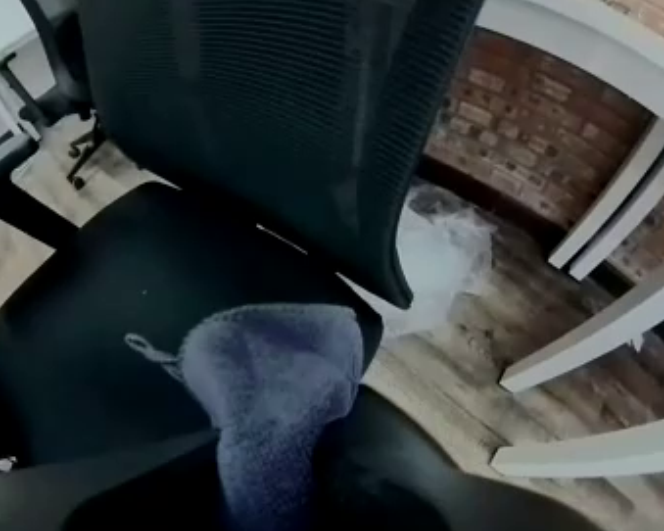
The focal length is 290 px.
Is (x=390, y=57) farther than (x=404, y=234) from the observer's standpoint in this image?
No

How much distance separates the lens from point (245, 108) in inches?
8.34

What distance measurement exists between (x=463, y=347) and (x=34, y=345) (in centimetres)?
95.6

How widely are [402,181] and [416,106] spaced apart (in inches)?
1.86

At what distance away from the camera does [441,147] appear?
3.370 feet

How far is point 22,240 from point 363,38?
1690 mm

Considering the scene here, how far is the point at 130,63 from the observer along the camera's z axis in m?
0.24

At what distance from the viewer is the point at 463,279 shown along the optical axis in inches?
33.36

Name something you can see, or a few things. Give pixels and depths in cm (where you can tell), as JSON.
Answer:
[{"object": "cloth", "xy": [267, 377]}, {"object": "seat", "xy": [126, 296], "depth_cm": 32.1}]

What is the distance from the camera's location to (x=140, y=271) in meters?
0.34

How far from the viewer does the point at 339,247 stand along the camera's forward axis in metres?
0.27

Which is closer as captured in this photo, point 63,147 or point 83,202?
point 83,202

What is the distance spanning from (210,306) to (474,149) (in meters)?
0.99

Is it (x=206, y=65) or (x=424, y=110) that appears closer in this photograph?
(x=424, y=110)

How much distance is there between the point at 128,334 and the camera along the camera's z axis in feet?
0.96

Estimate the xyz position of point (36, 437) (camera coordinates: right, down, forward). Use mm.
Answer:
(-345, 207, 208)

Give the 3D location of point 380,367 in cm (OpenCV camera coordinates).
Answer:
(13.7, 27.0, 77.6)

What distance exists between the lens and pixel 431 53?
139 mm
